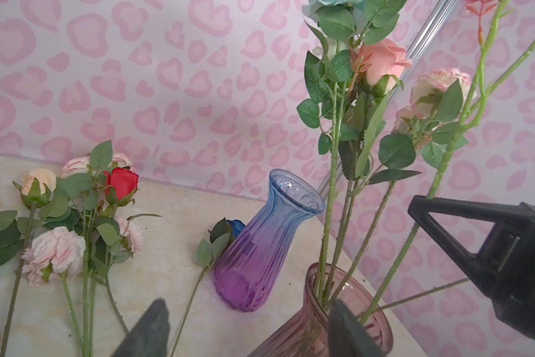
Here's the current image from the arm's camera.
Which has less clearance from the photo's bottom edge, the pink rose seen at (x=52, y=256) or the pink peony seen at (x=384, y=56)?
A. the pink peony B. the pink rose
B
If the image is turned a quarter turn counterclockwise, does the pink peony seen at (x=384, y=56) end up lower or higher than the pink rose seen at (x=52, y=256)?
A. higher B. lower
A
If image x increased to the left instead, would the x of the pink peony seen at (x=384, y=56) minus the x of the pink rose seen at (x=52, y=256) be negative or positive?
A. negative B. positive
A
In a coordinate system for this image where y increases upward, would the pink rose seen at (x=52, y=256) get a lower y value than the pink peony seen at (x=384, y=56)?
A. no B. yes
B
